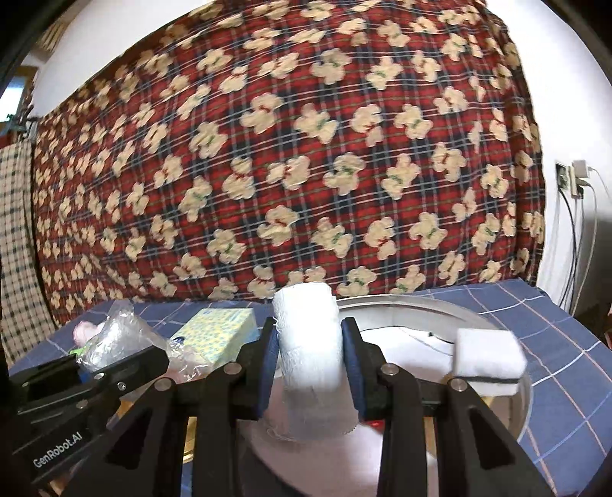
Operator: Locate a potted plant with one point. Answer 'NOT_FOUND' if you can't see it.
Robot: NOT_FOUND
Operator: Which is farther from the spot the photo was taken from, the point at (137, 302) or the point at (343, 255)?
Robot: the point at (137, 302)
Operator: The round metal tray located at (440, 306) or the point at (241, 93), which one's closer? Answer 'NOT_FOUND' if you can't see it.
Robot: the round metal tray located at (440, 306)
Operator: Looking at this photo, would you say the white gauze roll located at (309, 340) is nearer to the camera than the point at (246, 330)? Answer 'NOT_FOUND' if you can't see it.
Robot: yes
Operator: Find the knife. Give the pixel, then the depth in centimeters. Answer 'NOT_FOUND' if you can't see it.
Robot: NOT_FOUND
